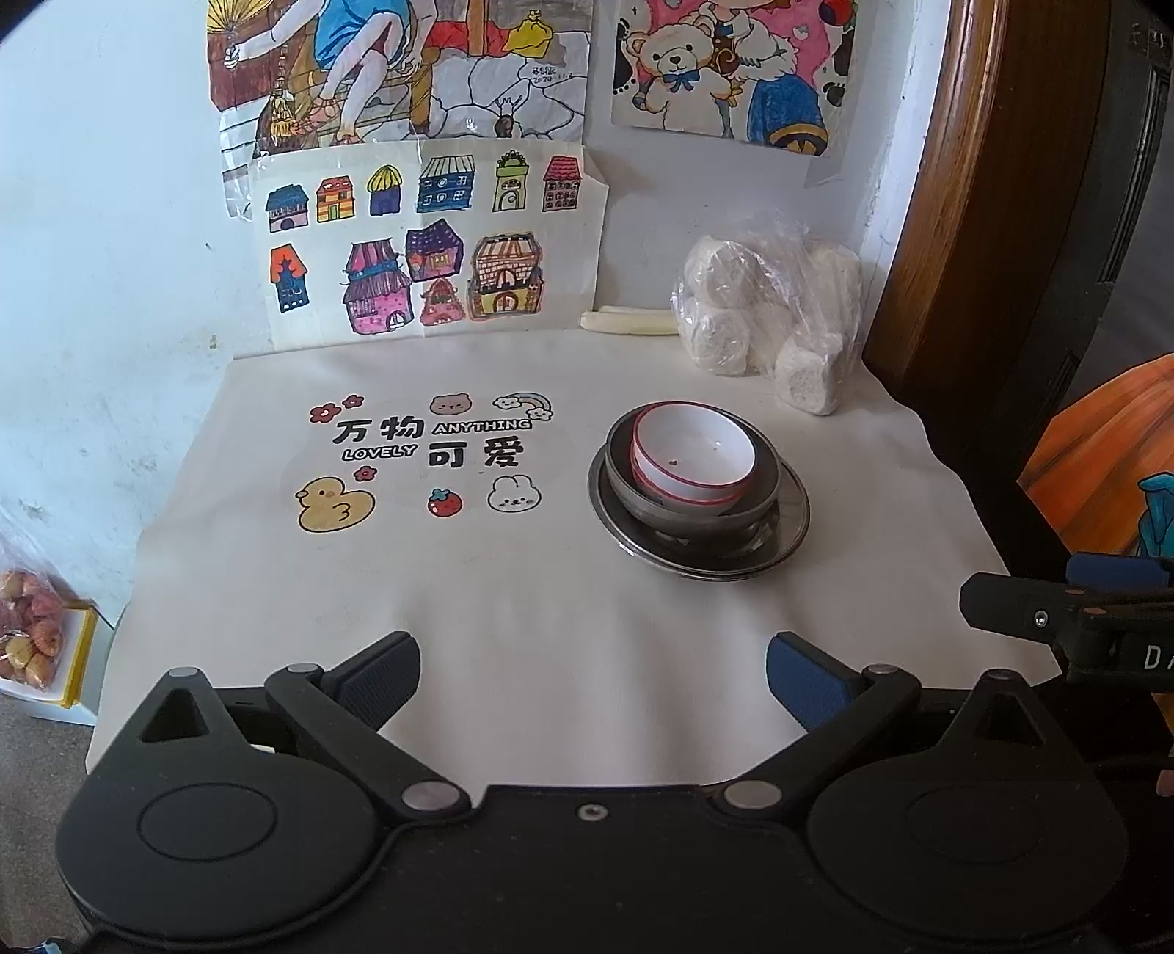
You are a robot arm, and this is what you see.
How about the white bowl at <690, 452>, does it exceed 200 mm across?
=> no
Measure the straight-line distance from the metal plate at <776, 538> to the white bowl at <690, 452>.
=> about 87 mm
